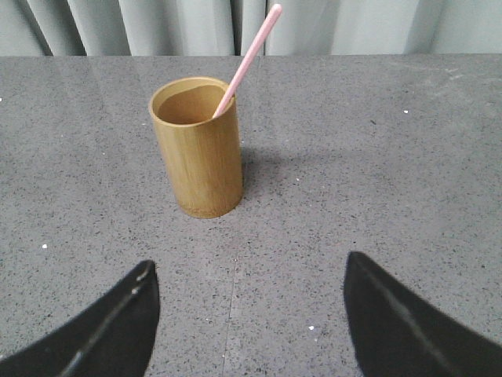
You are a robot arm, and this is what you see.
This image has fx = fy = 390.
Q1. How far forward is the bamboo holder seen at (198,143), measured from the fingertips along where the gripper points (meters)? A rough figure will do.
A1. around 0.24 m

Q2. Left or right: where is the bamboo holder seen at (198,143) relative to the jaws?
A2. left

